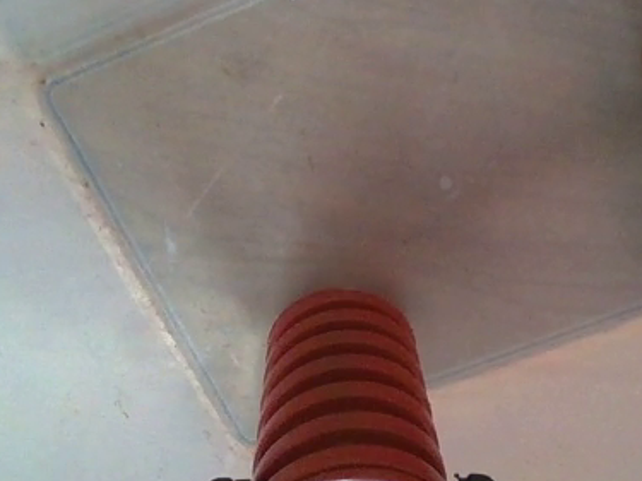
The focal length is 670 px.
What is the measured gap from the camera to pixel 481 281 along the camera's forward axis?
137mm

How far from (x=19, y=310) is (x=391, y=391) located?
80mm

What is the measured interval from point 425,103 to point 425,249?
0.095 feet

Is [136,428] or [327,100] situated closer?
[327,100]

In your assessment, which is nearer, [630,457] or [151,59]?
[151,59]

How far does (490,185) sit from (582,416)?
2.54 inches

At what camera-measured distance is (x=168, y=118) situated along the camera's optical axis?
0.400ft

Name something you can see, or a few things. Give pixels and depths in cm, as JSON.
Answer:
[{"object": "large spring", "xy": [351, 437], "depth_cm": 9.1}]

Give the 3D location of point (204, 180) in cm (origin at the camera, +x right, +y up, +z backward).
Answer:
(-2.2, 1.1, -12.6)

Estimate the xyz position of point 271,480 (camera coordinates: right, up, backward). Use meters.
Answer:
(-0.007, -0.032, -0.088)

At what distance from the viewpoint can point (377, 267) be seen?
135 mm

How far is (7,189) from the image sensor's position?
4.99 inches

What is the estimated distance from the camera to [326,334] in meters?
0.116

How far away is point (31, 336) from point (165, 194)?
0.143ft

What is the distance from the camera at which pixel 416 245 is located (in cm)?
13.3

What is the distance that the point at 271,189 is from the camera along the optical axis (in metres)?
0.127

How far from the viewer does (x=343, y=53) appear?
11.8cm
